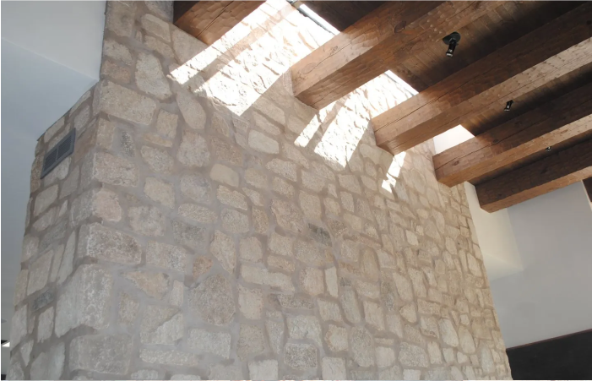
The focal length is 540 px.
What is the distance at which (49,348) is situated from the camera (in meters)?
2.08

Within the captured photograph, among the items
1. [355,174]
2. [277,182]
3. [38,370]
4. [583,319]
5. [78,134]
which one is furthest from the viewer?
[583,319]

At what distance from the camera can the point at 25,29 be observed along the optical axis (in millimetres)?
2350

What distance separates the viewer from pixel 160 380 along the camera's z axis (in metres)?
2.13

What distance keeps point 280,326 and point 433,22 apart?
1.91 meters

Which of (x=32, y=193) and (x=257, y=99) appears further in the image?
(x=257, y=99)

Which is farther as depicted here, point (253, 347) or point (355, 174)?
point (355, 174)

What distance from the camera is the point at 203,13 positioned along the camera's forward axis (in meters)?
2.87

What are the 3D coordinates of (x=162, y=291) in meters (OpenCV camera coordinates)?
(-0.57, 0.43, 2.28)

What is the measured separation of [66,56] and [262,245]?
1304 mm

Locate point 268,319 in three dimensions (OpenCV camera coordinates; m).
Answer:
(-0.13, 0.64, 2.67)

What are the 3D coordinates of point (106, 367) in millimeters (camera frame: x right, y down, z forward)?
(-702, 658, 1990)

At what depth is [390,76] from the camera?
4699mm

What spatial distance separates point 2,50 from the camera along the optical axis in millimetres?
2311

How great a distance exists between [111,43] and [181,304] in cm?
127

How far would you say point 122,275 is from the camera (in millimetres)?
2168

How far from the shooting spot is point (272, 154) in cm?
315

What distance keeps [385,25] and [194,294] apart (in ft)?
6.31

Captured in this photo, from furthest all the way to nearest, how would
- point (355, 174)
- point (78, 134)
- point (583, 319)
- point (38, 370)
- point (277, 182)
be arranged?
1. point (583, 319)
2. point (355, 174)
3. point (277, 182)
4. point (78, 134)
5. point (38, 370)

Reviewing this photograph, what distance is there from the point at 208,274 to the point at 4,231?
88.1 inches

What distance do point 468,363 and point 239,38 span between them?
286cm

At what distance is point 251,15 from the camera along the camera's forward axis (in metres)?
3.43

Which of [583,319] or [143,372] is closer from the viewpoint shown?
[143,372]
